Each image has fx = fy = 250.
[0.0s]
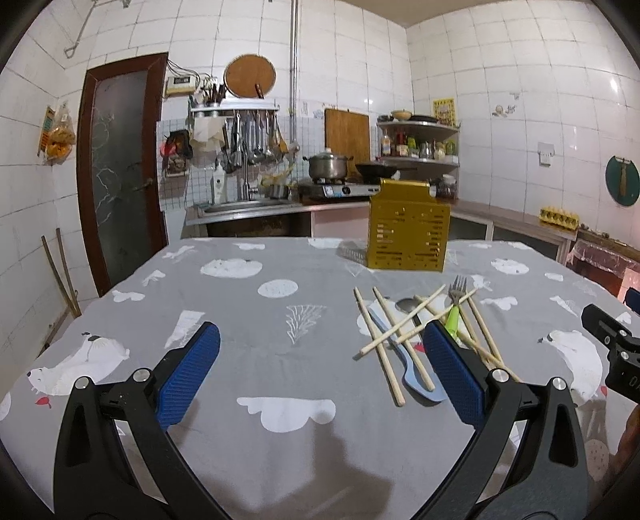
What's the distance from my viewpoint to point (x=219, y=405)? 16.6 cm
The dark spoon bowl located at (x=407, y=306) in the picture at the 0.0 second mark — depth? 31.9 cm
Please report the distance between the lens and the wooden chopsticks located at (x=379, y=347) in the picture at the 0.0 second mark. 23.8 cm
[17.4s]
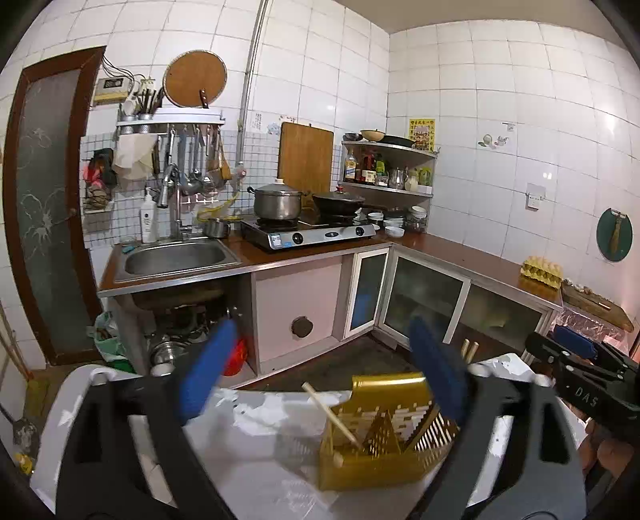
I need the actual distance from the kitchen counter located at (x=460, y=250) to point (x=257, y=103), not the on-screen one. 159.5 cm
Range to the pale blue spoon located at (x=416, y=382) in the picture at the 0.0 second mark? 19.0 cm
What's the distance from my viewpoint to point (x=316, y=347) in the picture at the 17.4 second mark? 140.9 cm
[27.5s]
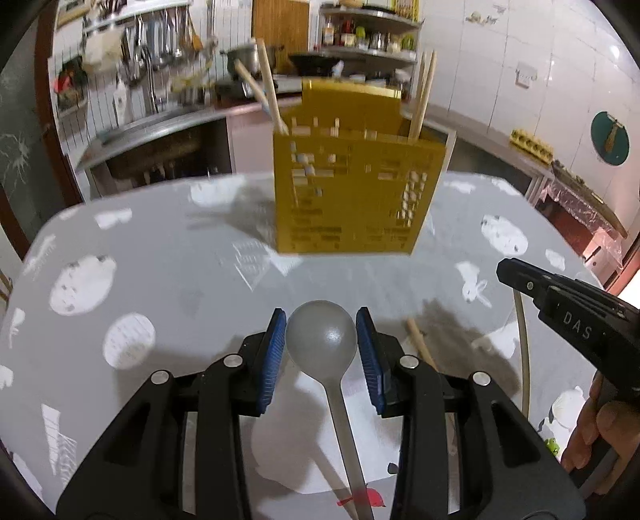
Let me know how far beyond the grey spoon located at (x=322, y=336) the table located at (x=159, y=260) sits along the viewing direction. 11.6 cm
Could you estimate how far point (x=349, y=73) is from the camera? 154.4 cm
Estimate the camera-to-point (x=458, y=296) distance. 22.7 cm
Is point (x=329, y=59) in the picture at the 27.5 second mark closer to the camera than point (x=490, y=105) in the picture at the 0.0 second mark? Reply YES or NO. YES
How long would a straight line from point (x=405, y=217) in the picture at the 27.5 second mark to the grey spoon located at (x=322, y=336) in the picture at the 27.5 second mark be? 16.5 cm
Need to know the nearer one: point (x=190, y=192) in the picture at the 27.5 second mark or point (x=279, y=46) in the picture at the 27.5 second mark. point (x=190, y=192) in the picture at the 27.5 second mark
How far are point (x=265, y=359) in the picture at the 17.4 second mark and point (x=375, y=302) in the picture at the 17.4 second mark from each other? 79.1 cm
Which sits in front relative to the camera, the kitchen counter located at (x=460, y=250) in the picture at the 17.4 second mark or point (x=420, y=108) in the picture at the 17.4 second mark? the kitchen counter located at (x=460, y=250) in the picture at the 17.4 second mark
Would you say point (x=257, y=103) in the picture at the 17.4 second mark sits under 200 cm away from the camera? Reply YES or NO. YES
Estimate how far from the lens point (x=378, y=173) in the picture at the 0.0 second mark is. 160.0 cm
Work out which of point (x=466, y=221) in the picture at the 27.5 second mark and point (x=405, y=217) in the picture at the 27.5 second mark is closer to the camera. point (x=405, y=217) in the picture at the 27.5 second mark
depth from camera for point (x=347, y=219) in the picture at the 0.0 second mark 140.3 cm
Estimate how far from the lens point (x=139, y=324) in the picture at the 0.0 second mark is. 24.8 cm
